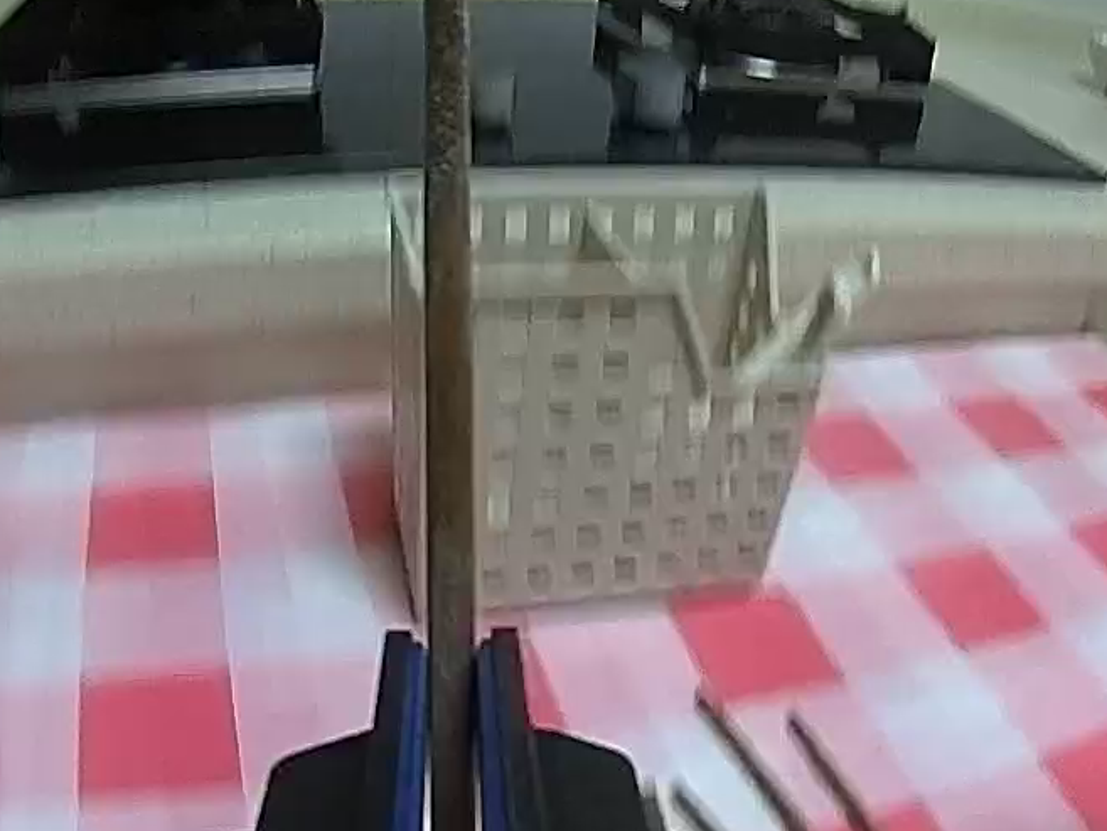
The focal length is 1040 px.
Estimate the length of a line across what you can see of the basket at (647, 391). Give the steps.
Physical span ≈ 15.3 cm
Opposite edges: (672, 192), (677, 588)
Apparent span = sqrt((677 - 672)^2 + (588 - 192)^2) = 396 px
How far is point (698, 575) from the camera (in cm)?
39.6
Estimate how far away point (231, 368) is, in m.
0.488
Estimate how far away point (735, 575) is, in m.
0.401
